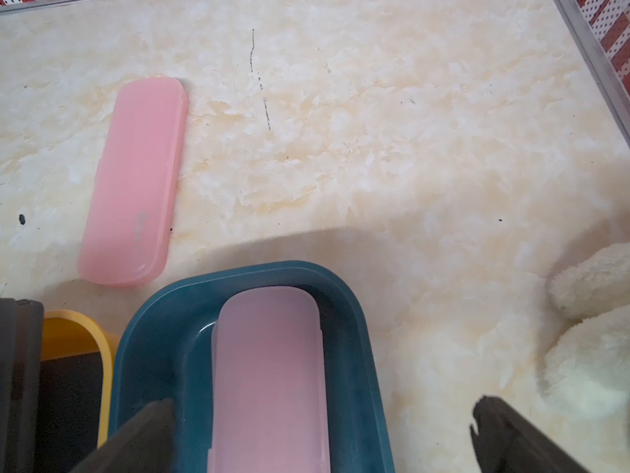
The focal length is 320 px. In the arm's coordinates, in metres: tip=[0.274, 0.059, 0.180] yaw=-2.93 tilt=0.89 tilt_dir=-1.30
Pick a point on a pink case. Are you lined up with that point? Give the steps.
Pink case: at (130, 215)
Where the gripper would land if it went straight down: (343, 413)
Gap right in the picture: about -0.200 m
Gap up in the picture: about 0.159 m
Picture right, in the arm's axes = (cos(yaw), sin(yaw)) = (cos(-2.93), sin(-2.93)) = (-0.978, -0.210)
Picture up, in the arm's axes = (-sin(yaw), cos(yaw)) = (0.210, -0.978)
Move = gap right * picture right + gap up * picture up = -0.200 * (-0.978, -0.210) + 0.159 * (0.210, -0.978) = (0.229, -0.114) m
Goal = tip + move = (0.274, 0.059) + (0.229, -0.114) = (0.503, -0.055) m
Distance to move = sqrt(0.229^2 + (-0.114)^2) = 0.256 m
Lined up (within 0.02 m)? 0.256 >= 0.02, so no
